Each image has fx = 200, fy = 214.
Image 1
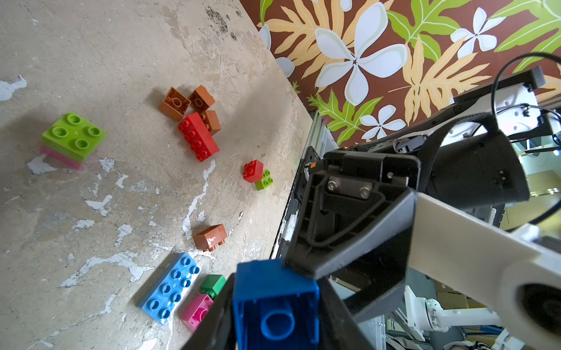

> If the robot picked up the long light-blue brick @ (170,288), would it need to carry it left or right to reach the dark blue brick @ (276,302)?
Right
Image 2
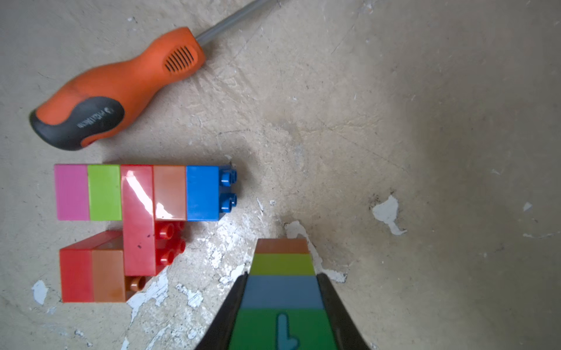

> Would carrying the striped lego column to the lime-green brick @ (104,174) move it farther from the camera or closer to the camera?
Farther
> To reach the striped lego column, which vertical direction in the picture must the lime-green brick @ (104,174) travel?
Down
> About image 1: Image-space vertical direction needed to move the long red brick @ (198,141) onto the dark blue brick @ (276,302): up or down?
Down
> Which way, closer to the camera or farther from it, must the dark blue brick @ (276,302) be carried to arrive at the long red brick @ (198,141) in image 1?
Farther
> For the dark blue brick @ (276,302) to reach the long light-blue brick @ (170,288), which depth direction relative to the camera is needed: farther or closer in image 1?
Farther
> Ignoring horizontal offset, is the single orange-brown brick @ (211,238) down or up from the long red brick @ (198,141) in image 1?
Down
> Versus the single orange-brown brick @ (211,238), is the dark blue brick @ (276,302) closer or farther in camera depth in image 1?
Closer
